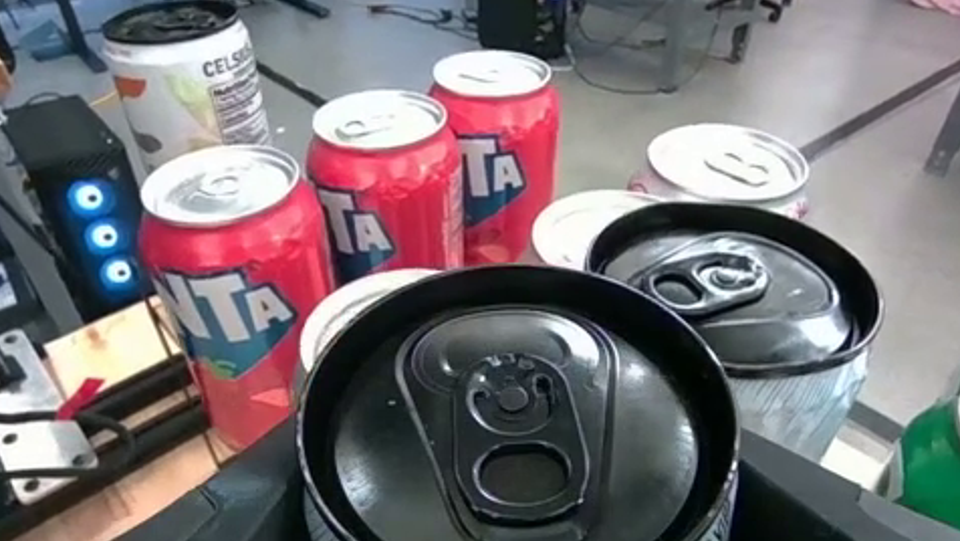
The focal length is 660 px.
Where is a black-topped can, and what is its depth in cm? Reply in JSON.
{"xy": [517, 435], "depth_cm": 8.1}
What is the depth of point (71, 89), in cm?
294.2
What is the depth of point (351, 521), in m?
0.077
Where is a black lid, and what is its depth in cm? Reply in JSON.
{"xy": [164, 23], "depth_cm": 25.6}
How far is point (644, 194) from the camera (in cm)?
21.5
